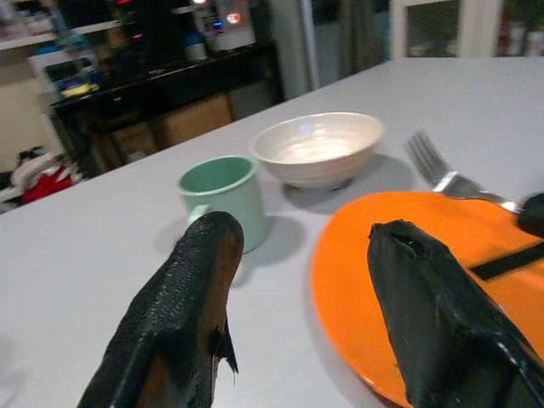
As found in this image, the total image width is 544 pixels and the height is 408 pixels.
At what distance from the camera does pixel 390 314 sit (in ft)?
0.286

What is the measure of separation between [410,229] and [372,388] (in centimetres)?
17.5

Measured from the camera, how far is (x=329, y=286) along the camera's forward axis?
28.2 centimetres

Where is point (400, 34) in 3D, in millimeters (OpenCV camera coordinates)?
(475, -644, 1308)

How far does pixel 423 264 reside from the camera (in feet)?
0.238

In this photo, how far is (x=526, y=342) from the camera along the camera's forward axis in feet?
0.203

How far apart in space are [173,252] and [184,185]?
0.944ft

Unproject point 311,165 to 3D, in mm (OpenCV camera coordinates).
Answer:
(39, -42, 376)

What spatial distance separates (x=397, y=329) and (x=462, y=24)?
4.512 ft

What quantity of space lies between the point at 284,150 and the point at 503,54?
3.462 ft

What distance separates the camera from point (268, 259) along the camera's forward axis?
0.347 metres

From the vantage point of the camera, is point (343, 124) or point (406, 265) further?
point (343, 124)

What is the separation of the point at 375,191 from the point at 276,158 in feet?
0.442

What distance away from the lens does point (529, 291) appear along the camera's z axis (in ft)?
0.799

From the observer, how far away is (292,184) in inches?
16.29

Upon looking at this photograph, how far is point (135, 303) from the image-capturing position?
6.5 centimetres

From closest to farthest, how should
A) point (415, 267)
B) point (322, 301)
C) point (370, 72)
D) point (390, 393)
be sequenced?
point (415, 267)
point (390, 393)
point (322, 301)
point (370, 72)

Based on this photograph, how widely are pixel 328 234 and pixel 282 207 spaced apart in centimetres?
10.3

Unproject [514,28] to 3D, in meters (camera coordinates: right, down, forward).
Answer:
(0.747, -0.550, 1.079)

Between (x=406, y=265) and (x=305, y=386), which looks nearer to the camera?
(x=406, y=265)

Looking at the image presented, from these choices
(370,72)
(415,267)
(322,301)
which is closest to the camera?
(415,267)

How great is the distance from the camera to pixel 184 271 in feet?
0.222

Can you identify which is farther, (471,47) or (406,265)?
(471,47)
